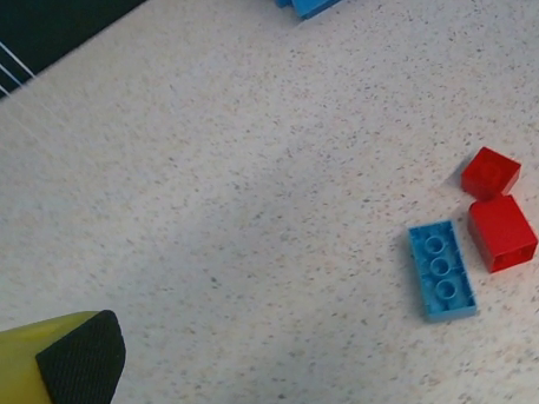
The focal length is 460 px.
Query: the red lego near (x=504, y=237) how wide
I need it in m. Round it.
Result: 0.04 m.
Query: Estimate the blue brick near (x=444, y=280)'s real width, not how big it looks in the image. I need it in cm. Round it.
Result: 3 cm.
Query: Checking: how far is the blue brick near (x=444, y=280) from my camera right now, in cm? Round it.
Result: 30 cm.
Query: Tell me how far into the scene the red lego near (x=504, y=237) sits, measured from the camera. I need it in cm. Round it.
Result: 30 cm.
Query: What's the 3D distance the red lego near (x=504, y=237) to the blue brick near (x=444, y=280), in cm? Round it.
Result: 5 cm.
